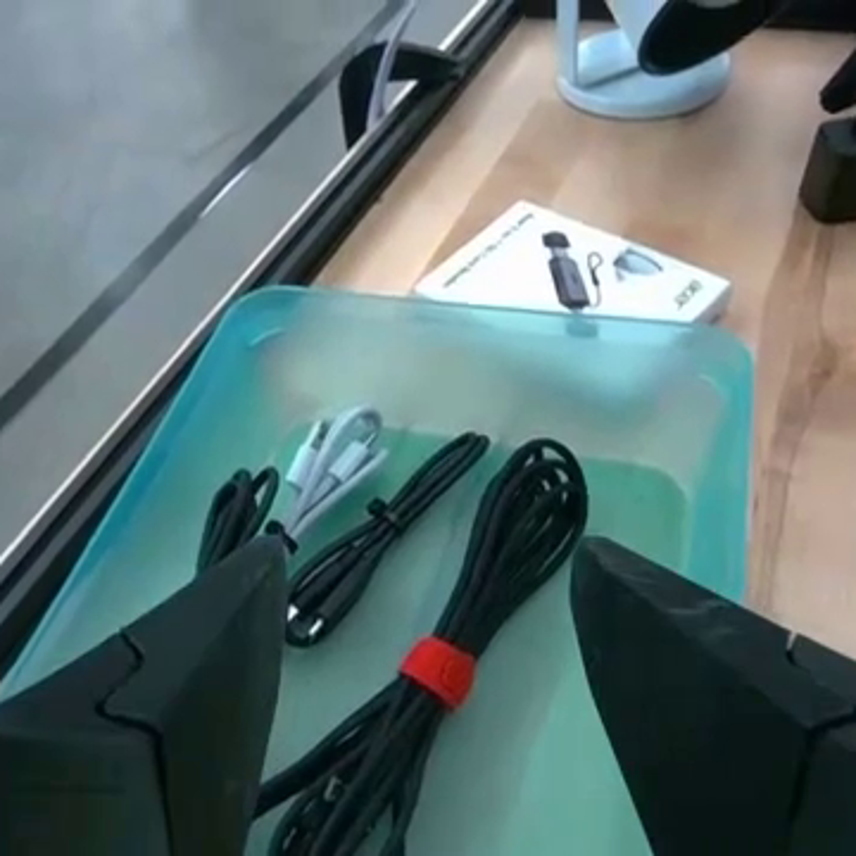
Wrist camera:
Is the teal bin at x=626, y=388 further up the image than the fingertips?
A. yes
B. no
A.
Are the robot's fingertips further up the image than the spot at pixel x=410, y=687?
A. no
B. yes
B.
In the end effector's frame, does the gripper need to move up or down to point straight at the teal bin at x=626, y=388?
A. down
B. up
A.
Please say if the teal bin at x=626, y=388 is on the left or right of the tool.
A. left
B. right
B.
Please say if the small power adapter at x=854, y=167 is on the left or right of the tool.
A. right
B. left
A.
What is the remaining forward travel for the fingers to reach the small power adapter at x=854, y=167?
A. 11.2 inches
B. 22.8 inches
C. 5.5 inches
A.
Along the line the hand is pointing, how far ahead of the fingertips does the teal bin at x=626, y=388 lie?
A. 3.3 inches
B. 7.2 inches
B.
